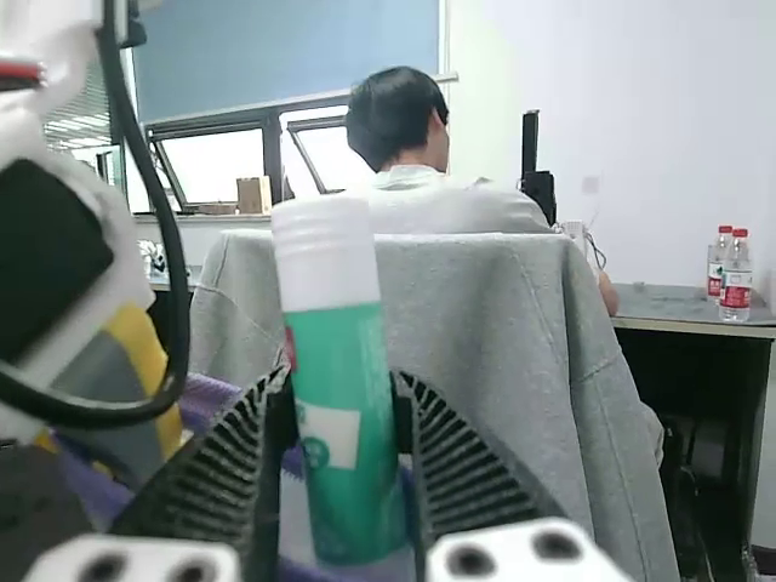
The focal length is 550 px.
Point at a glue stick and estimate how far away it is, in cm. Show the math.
Pixel: (341, 401)
Opposite edges: (293, 385), (388, 374)
Apparent span = sqrt((388 - 293)**2 + (385 - 374)**2) = 96 px
Physical span ~ 2.0 cm
Distance = focal length * physical span / apparent span = 550 * 2.0 / 96 = 11.5 cm
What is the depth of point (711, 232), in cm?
163.9
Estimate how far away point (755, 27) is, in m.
1.519
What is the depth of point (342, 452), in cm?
11.4
